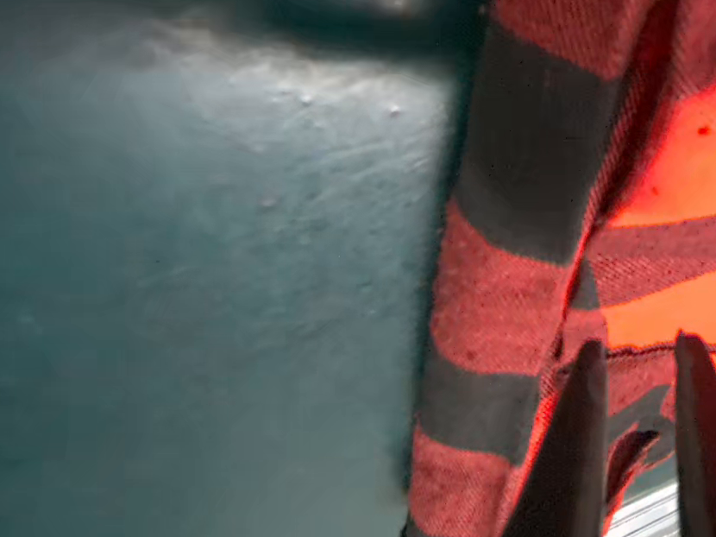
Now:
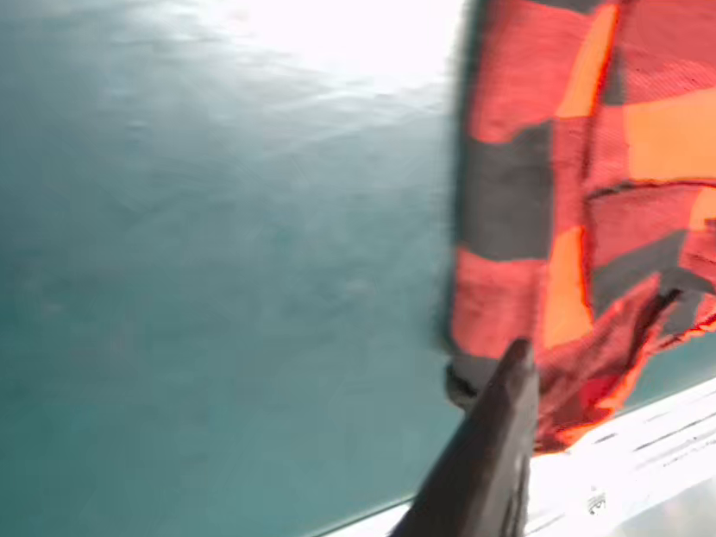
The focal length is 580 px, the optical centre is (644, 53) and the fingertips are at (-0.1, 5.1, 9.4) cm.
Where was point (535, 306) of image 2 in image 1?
[503, 493]
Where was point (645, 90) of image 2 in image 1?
[622, 291]
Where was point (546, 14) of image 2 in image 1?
[513, 259]
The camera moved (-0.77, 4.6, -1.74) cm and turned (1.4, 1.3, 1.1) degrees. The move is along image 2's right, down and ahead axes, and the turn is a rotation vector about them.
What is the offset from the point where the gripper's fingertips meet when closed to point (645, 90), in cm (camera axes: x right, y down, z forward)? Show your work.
In image 1: (622, 291)
Lens distortion: small
Without the rotation = (622, 291) rotated by (-1.4, -1.3, -1.1) degrees = (613, 308)
Disparity in y = 308 - 90 = 218 px
Pixels from centre = 308 - 53 = 255 px
Depth = (focal length × move down - pixels from centre × move ahead) / disparity = (580 × 4.6 - 255 × (-1.74)) / 218 = (2668 - (-443.7)) / 218 = 3111.7 / 218 = 14.3 cm
Right of the camera = (x - centre x) × depth / focal length = (645 - 644) × 14.3 / 580 = 0.0 cm
Down from the camera = (y - centre y) × depth / focal length = (90 - 53) × 14.3 / 580 = 0.9 cm
From the fingertips = (right, down, depth) - fingertips = (0.0, 0.9, 14.3) - (-0.1, 5.1, 9.4) = (0.1, -4.2, 4.9) cm
Between the fingers? no
